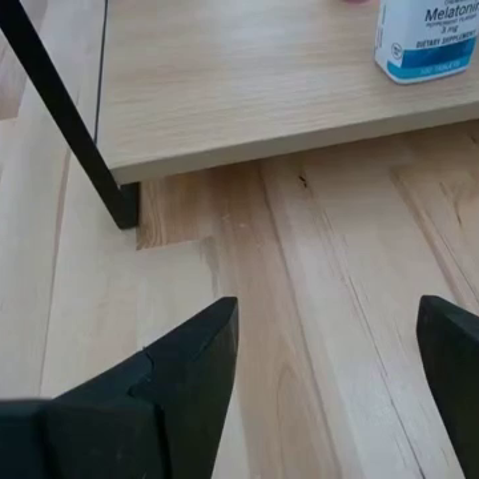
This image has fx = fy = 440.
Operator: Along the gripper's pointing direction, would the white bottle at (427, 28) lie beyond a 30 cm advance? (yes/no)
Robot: no
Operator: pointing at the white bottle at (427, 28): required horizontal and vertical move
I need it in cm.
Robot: Move the gripper 5.5 cm to the right and 7.9 cm up.
